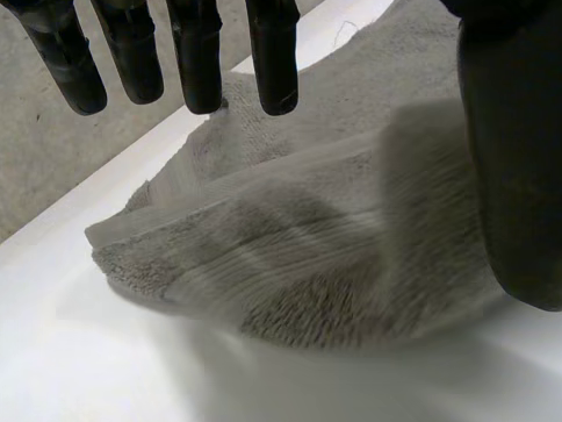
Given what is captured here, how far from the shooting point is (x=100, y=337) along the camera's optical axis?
31.4 cm

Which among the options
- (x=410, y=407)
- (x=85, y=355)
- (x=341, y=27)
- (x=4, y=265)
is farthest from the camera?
(x=341, y=27)

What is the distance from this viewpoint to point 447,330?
9.09 inches

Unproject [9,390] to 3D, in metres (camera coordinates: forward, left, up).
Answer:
(0.306, 0.187, -0.124)

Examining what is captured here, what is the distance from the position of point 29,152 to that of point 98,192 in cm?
12.5

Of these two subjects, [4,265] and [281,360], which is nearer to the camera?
[281,360]

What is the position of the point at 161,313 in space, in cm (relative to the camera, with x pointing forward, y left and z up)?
(31.1, 8.2, -7.1)

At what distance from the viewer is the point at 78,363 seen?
301 mm

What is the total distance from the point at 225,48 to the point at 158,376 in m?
0.56

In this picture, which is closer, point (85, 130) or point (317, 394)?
point (317, 394)

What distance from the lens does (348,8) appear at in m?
0.69

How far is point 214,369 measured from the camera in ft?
0.85

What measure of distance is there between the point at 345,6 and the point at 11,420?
2.186ft

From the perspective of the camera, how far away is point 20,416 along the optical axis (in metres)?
0.28

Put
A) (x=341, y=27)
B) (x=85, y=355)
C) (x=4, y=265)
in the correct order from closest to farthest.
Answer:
1. (x=85, y=355)
2. (x=4, y=265)
3. (x=341, y=27)

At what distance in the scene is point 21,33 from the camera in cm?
57.3

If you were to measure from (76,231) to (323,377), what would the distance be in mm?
346

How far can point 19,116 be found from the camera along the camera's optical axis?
590mm

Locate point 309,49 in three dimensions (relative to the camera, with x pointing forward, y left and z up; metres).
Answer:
(0.627, -0.038, 0.219)

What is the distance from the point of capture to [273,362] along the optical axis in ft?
0.82

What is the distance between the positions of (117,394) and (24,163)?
17.56 inches

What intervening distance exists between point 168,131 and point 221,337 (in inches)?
16.17

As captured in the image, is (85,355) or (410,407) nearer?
(410,407)
